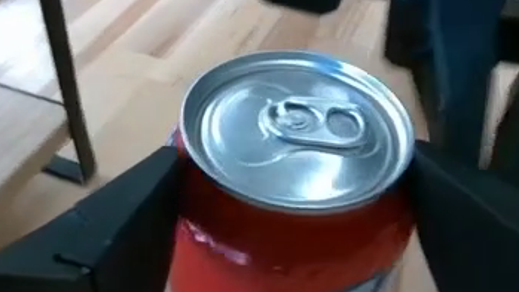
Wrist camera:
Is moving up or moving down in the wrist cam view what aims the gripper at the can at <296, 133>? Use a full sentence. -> In image space, the end effector points at the can at <296, 133> after moving up.
